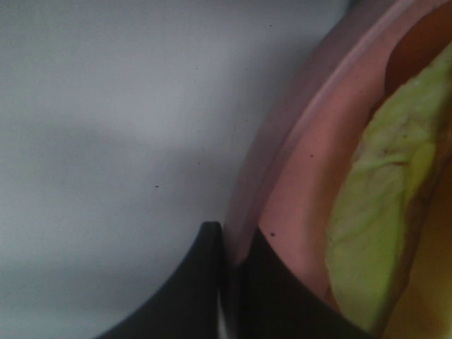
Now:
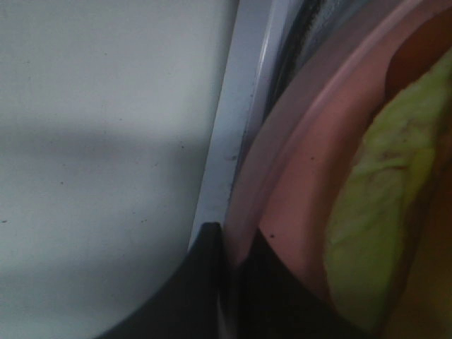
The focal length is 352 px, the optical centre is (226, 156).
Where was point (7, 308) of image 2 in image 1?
[146, 252]
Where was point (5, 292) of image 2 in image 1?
[148, 238]
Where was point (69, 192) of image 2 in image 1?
[206, 167]
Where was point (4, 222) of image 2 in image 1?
[160, 182]
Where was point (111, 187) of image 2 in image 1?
[233, 168]
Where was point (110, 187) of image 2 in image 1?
[233, 168]
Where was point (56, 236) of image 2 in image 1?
[190, 201]
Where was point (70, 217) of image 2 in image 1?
[202, 187]
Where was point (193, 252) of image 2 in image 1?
on the gripper
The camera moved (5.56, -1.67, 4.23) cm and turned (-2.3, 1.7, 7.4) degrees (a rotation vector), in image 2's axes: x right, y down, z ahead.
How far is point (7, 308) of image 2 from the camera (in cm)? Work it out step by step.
In image 1: (146, 252)
Lens distortion: small
Without the rotation = (146, 252) rotated by (2.3, -1.7, -7.4) degrees = (148, 248)
Parallax in x = 148 - 7 = 141 px
Pixels from centre = 148 - 226 = -78 px
Depth = (focal length × move right - pixels from centre × move ahead) / parallax = (352 × 5.56 - (-78) × 4.23) / 141 = (1957.12 - (-329.94)) / 141 = 2287.06 / 141 = 16.2 cm
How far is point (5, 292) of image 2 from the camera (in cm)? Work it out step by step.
In image 1: (148, 238)
Lens distortion: small
Without the rotation = (148, 238) rotated by (2.3, -1.7, -7.4) degrees = (148, 234)
Parallax in x = 148 - 5 = 143 px
Pixels from centre = 148 - 226 = -78 px
Depth = (focal length × move right - pixels from centre × move ahead) / parallax = (352 × 5.56 - (-78) × 4.23) / 143 = (1957.12 - (-329.94)) / 143 = 2287.06 / 143 = 16.0 cm
